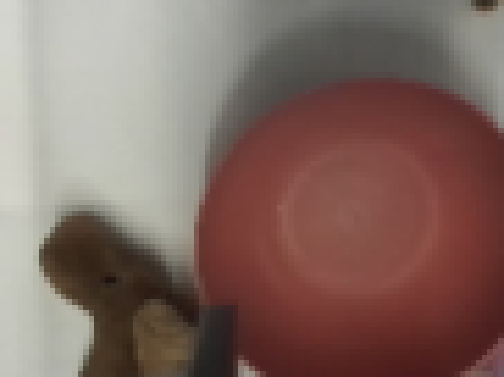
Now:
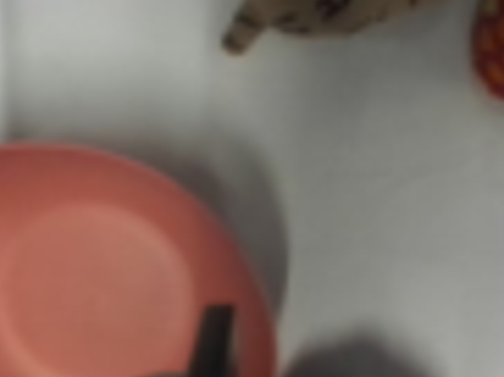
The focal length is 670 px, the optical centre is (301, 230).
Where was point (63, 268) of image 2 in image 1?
[335, 192]
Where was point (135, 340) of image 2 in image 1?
[388, 251]
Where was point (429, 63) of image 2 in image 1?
out of view
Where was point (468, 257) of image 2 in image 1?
out of view
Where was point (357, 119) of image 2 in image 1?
out of view
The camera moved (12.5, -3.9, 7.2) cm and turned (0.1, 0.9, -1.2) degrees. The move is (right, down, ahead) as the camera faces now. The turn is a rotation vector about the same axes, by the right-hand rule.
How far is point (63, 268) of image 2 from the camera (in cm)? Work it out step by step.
Same point in image 1: (335, 192)
Lens distortion: small
Without the rotation = (335, 192) rotated by (-0.1, -0.9, 1.2) degrees = (325, 194)
Disparity in x = 325 - 63 = 262 px
Pixels from centre = 325 - 301 = 24 px
Depth = (focal length * move right - pixels from centre * move ahead) / disparity = (670 * 12.5 - 24 * 7.2) / 262 = (8375 - 172.8) / 262 = 8202.2 / 262 = 31.3 cm
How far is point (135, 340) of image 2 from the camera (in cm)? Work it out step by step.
Same point in image 1: (388, 251)
Lens distortion: small
Without the rotation = (388, 251) rotated by (-0.1, -0.9, 1.2) degrees = (377, 254)
Disparity in x = 377 - 135 = 242 px
Pixels from centre = 377 - 301 = 76 px
Depth = (focal length * move right - pixels from centre * move ahead) / disparity = (670 * 12.5 - 76 * 7.2) / 242 = (8375 - 547.2) / 242 = 7827.8 / 242 = 32.3 cm
